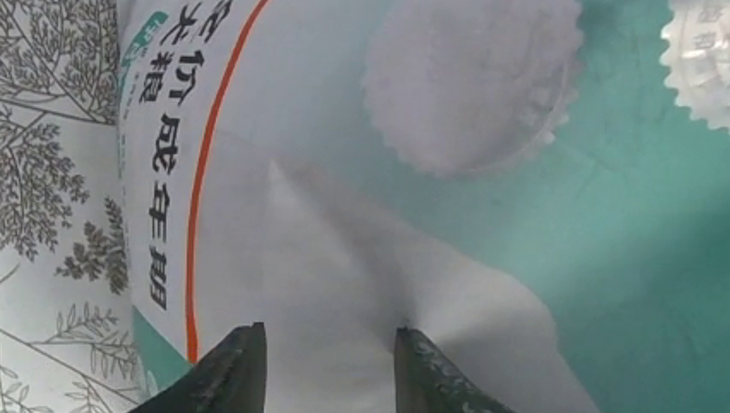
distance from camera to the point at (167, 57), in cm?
20 cm or so.

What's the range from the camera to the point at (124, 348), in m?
Around 0.28 m.

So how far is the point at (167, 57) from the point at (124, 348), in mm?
About 131 mm, straight-line.

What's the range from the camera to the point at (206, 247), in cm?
About 17 cm from the camera.

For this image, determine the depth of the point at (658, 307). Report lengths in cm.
The camera is 12 cm from the point at (658, 307).

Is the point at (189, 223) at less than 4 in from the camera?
no

